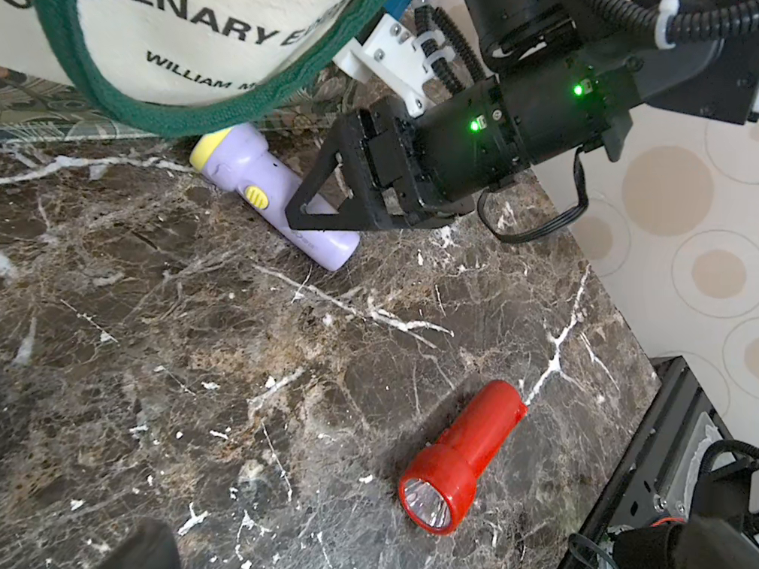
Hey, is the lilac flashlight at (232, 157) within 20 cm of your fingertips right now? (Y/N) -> N.
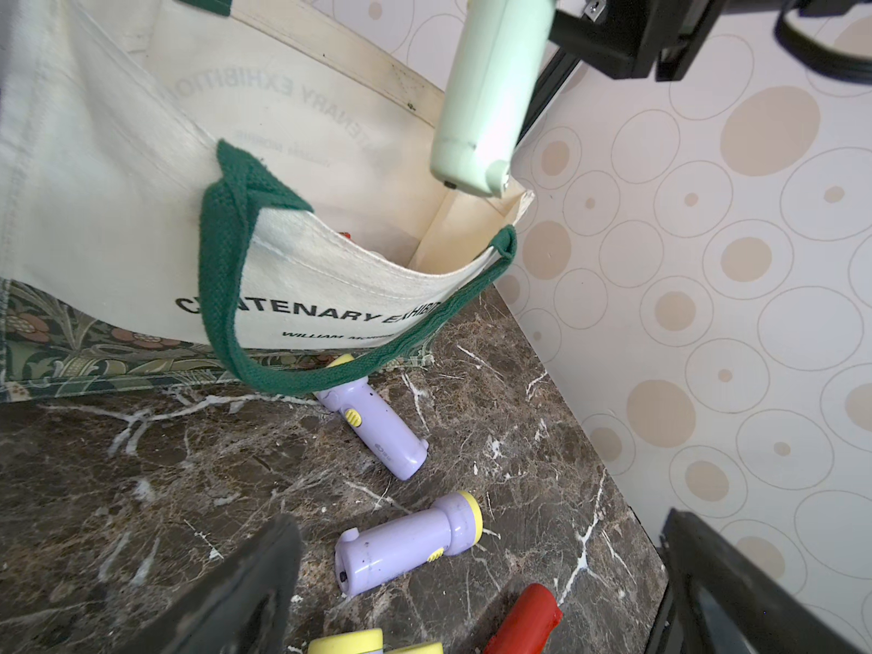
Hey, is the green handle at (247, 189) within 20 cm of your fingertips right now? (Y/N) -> Y.
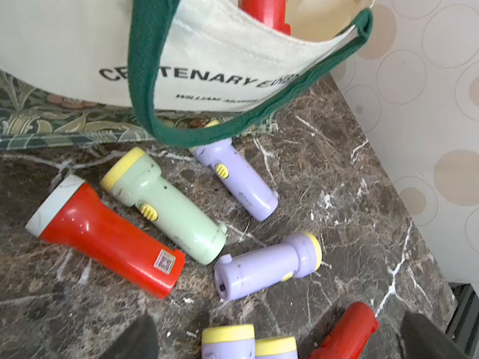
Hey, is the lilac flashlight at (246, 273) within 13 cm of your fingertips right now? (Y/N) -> N.
